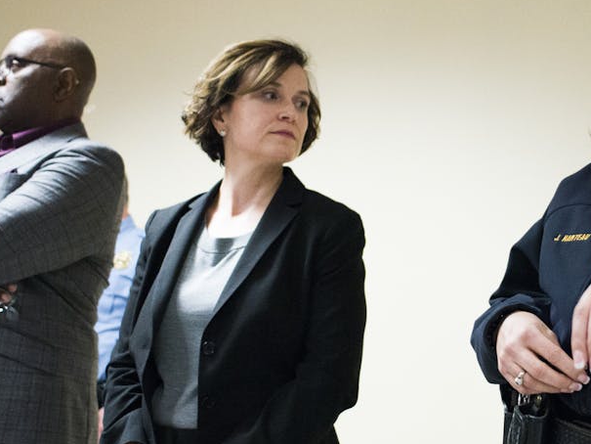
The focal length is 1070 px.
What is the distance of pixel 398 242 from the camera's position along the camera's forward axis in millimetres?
3452

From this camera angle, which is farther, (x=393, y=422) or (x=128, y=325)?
(x=393, y=422)

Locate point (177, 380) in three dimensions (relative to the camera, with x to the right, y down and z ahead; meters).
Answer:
(-0.20, 0.27, 1.79)

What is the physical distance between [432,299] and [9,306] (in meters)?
1.70

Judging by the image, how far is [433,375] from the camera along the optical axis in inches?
129

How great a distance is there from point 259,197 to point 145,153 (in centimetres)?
230

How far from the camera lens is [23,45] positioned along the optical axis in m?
2.14

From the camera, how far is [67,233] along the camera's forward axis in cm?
194

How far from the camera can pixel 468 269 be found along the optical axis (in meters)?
3.25

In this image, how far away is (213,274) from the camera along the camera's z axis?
1.87 metres

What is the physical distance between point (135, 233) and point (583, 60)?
1631 mm

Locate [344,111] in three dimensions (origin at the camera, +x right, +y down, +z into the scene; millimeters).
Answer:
(168, -375, 3676)

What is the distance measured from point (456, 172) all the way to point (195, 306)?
5.50 ft

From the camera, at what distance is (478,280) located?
3.23 meters

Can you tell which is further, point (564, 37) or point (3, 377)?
point (564, 37)

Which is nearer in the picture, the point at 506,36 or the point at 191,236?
the point at 191,236

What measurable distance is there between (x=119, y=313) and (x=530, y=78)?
4.98 ft

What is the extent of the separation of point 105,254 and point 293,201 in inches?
16.1

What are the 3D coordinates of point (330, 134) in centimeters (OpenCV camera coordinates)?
(12, -30, 370)

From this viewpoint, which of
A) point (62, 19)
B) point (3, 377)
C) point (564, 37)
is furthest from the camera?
point (62, 19)

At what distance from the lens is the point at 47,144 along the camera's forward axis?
6.81 feet

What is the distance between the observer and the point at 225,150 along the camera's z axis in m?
2.14

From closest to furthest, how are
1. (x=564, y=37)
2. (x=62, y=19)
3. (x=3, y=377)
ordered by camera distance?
(x=3, y=377)
(x=564, y=37)
(x=62, y=19)
